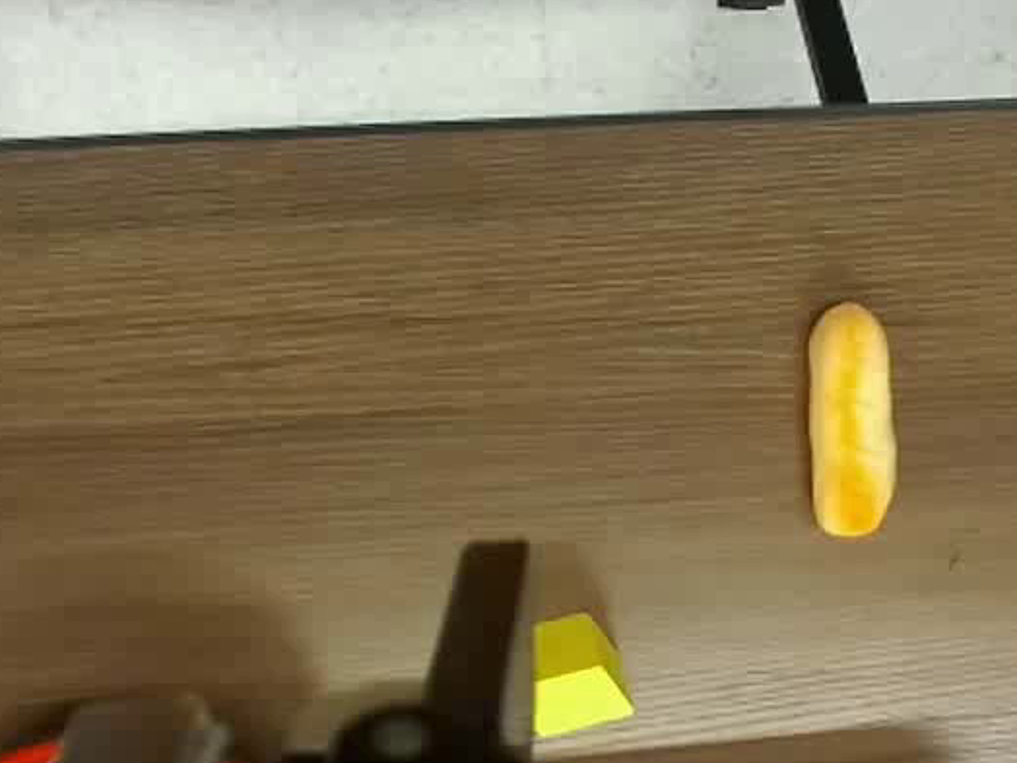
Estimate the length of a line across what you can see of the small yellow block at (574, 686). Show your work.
Physical size ~ 4.6 cm
Opposite edges: (557, 619), (585, 726)
Size in the image = sqrt((585 - 557)**2 + (726 - 619)**2) = 111 px
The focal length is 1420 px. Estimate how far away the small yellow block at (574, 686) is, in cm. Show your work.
Distance from the camera = focal length * physical size / size in the image = 1420 * 4.6 / 111 = 58.8 cm
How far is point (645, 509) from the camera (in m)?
0.587
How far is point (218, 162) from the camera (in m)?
0.495
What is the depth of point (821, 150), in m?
0.530
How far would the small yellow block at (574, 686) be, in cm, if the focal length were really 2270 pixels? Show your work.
Distance from the camera = focal length * physical size / size in the image = 2270 * 4.6 / 111 = 94.1 cm
